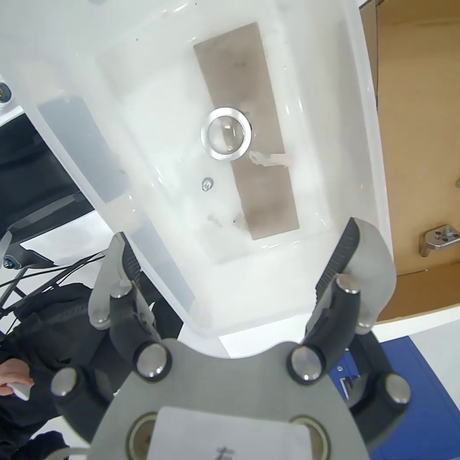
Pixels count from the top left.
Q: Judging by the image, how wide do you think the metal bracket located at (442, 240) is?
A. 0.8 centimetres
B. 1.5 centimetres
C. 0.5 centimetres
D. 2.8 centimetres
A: D
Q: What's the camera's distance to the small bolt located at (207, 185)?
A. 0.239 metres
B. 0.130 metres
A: A
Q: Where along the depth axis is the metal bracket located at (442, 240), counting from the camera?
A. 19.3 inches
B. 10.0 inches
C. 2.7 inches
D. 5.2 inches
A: B
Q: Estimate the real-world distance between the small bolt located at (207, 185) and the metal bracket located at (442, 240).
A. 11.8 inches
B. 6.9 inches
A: A
